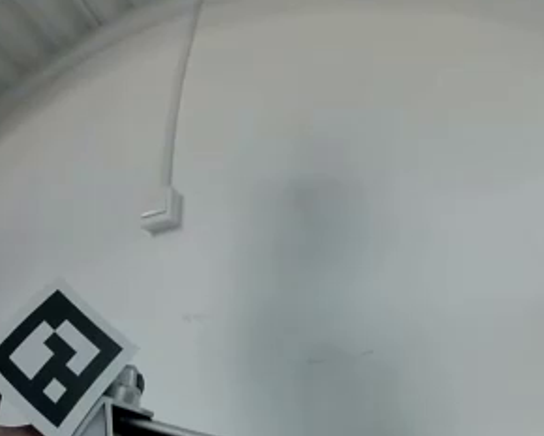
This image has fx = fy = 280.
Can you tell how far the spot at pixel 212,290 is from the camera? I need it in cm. 64.8 centimetres
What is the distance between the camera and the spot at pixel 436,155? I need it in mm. 650 millimetres
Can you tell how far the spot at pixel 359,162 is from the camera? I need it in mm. 685 millimetres
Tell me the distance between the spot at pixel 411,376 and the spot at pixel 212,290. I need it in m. 0.474 metres
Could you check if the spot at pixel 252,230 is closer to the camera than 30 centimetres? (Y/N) N
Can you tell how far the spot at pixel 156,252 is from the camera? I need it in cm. 73.3 centimetres
